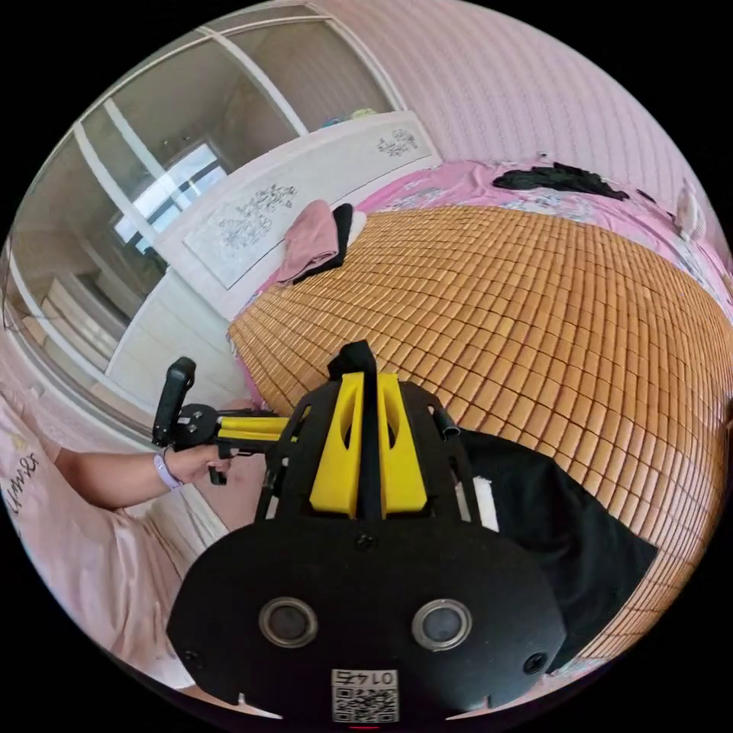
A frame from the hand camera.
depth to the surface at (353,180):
103 cm
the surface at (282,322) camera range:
67 cm
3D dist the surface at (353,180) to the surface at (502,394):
150 cm
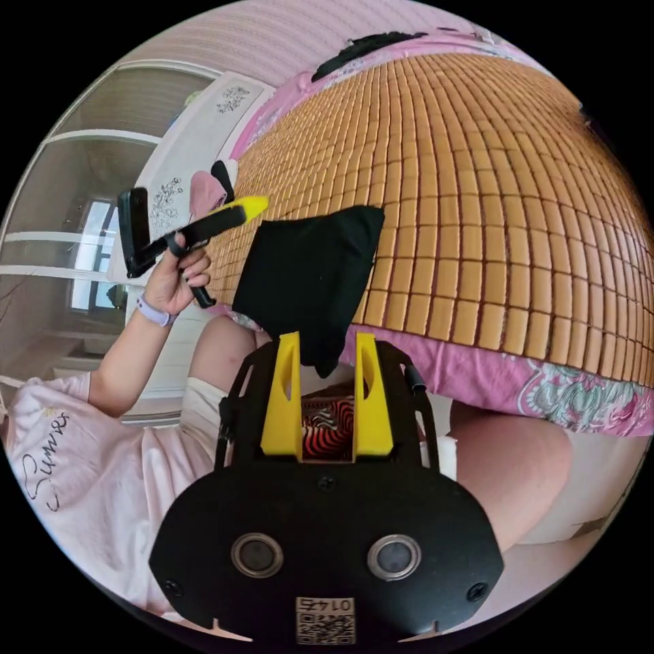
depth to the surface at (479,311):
16 cm
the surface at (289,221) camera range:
36 cm
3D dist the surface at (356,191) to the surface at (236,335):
54 cm
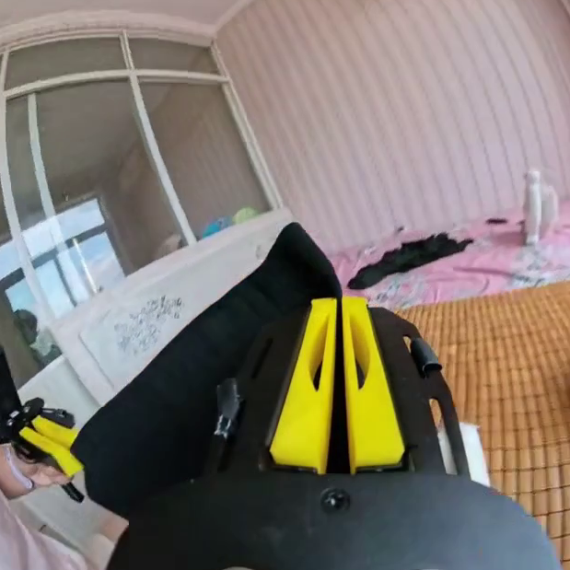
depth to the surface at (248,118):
237 cm
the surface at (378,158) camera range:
189 cm
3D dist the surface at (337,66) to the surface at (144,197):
186 cm
